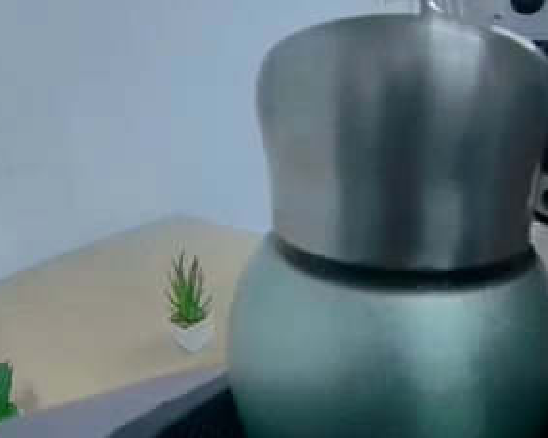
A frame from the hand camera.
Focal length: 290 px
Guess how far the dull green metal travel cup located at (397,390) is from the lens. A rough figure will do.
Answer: around 3 in
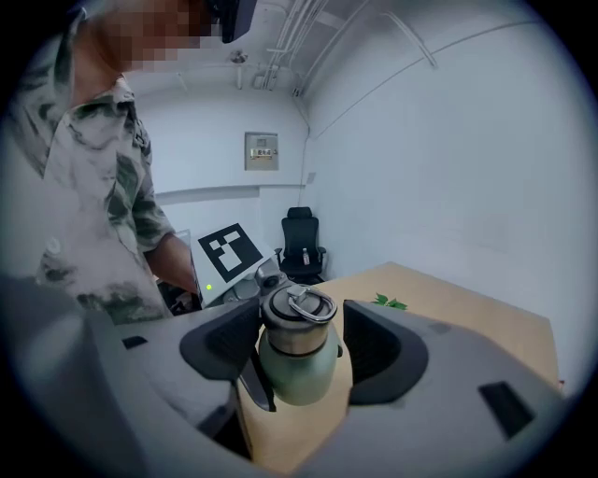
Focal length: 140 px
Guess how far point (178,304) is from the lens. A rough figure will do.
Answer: around 52 in
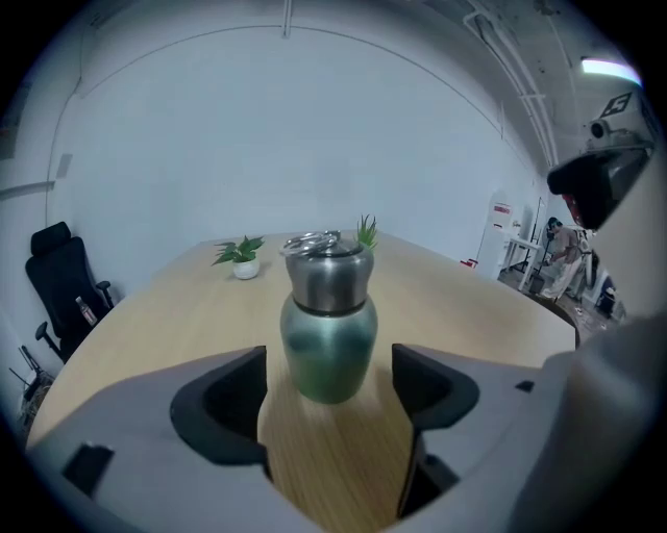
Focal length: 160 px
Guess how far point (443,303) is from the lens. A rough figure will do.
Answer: around 11 in
